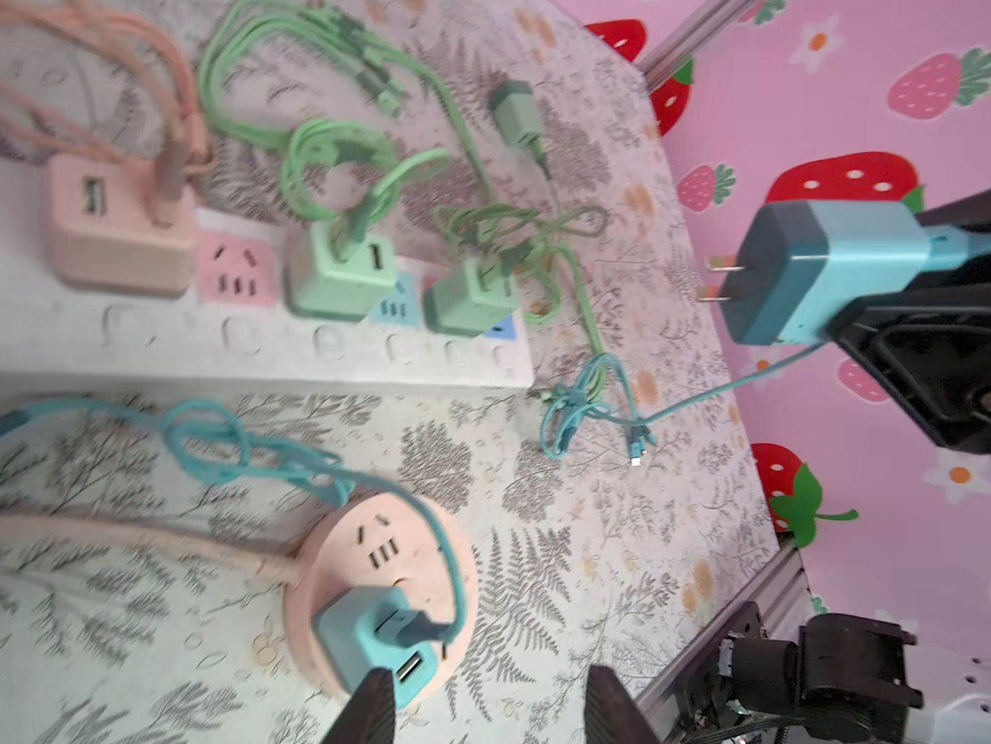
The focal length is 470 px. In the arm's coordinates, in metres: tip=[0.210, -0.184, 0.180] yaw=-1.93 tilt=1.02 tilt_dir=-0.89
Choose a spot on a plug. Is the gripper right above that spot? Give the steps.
Plug: pixel (110, 250)
Where the gripper would land: (247, 650)
Gap right in the picture ≈ -0.083 m
Gap up in the picture ≈ 0.123 m
Picture right, in the arm's axes = (cos(yaw), sin(yaw)) = (cos(-1.93), sin(-1.93)) = (-0.352, -0.936)
Picture up, in the arm's axes = (-sin(yaw), cos(yaw)) = (0.936, -0.352)
Move = gap right × picture right + gap up × picture up = -0.083 × (-0.352, -0.936) + 0.123 × (0.936, -0.352) = (0.144, 0.034) m
New position = tip + move = (0.210, -0.184) + (0.144, 0.034) = (0.354, -0.150) m
Distance to move = √(0.144² + 0.034²) = 0.148 m
Lined up (within 0.02 m)? 0.148 ≥ 0.02, so no
